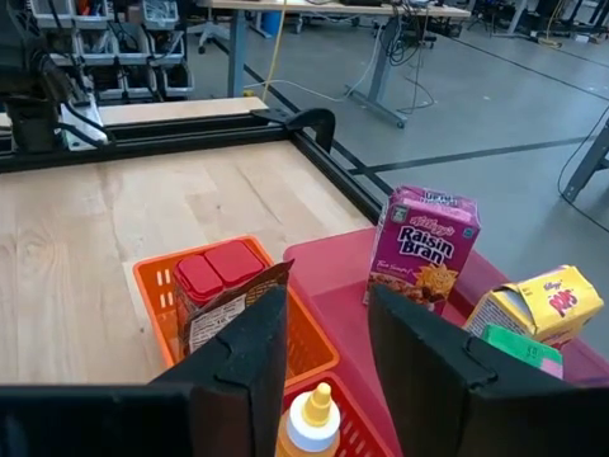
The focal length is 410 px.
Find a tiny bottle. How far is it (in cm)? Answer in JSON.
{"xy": [311, 419], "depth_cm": 20.8}
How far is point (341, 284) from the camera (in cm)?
42.7
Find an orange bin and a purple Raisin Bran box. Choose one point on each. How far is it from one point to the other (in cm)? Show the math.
Orange bin: pixel (311, 349), depth ~ 31.3 cm
Purple Raisin Bran box: pixel (429, 226), depth ~ 33.6 cm
Offset across the image ~ 13.6 cm
Depth offset = 33.6 - 31.3 = 2.3 cm
Distance = sqrt(offset across the image**2 + depth offset**2) = sqrt(13.6**2 + 2.3**2) = 13.8 cm
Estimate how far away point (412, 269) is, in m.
0.365
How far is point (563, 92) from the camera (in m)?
4.127
